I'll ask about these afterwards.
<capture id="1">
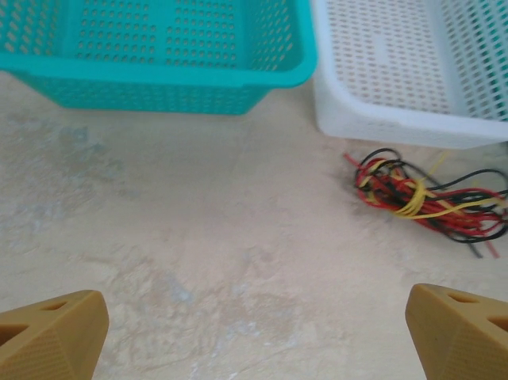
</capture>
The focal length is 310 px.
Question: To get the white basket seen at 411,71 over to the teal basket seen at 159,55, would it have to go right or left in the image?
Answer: Left

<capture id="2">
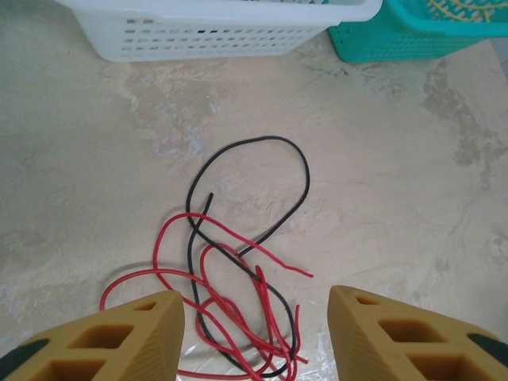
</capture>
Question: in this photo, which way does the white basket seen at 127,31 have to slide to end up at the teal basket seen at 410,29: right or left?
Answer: Right

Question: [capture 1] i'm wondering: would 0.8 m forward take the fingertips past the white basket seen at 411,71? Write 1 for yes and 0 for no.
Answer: 1

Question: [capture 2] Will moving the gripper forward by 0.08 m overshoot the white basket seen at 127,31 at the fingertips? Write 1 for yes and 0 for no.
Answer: 0

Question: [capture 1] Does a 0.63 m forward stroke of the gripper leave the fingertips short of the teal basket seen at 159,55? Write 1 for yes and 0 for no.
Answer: 0

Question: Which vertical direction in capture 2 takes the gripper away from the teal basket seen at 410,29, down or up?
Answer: Down

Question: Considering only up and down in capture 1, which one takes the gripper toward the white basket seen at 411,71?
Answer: Up

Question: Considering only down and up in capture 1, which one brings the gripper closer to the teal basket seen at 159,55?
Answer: Up

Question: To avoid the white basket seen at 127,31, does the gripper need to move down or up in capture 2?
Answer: Down

